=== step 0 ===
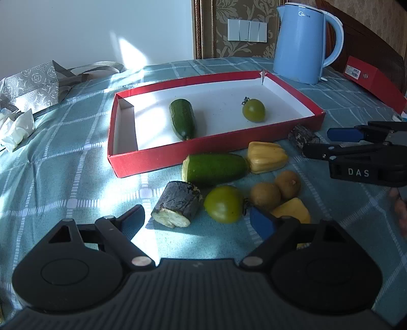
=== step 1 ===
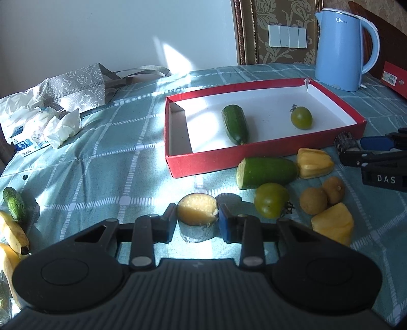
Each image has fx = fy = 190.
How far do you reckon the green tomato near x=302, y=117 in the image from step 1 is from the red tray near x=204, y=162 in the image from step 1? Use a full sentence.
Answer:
Going straight from the green tomato near x=302, y=117 in the image from step 1 to the red tray near x=204, y=162 in the image from step 1 covers 16.5 cm.
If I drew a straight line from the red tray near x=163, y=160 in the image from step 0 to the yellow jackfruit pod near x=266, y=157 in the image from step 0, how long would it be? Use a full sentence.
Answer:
Going straight from the red tray near x=163, y=160 in the image from step 0 to the yellow jackfruit pod near x=266, y=157 in the image from step 0 covers 11.2 cm.
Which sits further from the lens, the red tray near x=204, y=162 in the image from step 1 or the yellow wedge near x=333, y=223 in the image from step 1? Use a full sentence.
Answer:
Of the two, the yellow wedge near x=333, y=223 in the image from step 1 and the red tray near x=204, y=162 in the image from step 1, the farther is the red tray.
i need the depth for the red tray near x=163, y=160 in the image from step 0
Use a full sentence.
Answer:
The camera sees the red tray near x=163, y=160 in the image from step 0 at a depth of 20.4 cm.
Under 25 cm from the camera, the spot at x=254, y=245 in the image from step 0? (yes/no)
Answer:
Yes.
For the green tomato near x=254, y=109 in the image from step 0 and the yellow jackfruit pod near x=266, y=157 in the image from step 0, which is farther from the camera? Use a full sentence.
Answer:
Between the yellow jackfruit pod near x=266, y=157 in the image from step 0 and the green tomato near x=254, y=109 in the image from step 0, the one that lies farther from the camera is the green tomato.
